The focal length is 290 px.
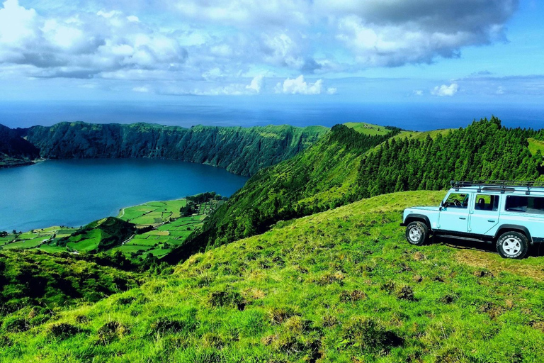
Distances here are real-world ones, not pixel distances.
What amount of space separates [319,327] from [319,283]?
4757mm

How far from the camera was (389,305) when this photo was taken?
11.8m

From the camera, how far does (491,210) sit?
16.9 meters

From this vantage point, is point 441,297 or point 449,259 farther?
point 449,259

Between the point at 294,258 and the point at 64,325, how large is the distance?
46.5ft

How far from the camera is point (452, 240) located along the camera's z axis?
64.4ft

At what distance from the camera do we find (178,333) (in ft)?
32.1

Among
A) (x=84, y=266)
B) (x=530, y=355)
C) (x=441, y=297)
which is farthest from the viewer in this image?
(x=84, y=266)

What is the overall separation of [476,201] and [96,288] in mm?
27897

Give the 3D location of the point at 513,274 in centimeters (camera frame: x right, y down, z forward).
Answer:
(1193, 456, 1453)

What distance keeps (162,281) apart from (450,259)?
16514 mm

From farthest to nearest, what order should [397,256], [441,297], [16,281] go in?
[16,281] → [397,256] → [441,297]

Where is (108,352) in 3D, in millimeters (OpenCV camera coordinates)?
(-4845, 5054, 8703)

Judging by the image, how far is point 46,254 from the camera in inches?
1345

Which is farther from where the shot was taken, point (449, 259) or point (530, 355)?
point (449, 259)

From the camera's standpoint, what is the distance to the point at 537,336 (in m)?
8.84

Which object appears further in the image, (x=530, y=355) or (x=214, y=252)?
(x=214, y=252)

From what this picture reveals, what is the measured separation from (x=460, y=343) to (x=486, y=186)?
11770 mm

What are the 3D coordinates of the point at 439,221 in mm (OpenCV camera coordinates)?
(10770, 2573, 18938)

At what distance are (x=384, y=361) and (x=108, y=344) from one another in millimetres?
8212

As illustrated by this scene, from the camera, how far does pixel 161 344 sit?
8875 mm

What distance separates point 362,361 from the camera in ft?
26.6

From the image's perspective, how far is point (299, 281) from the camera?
50.4 feet
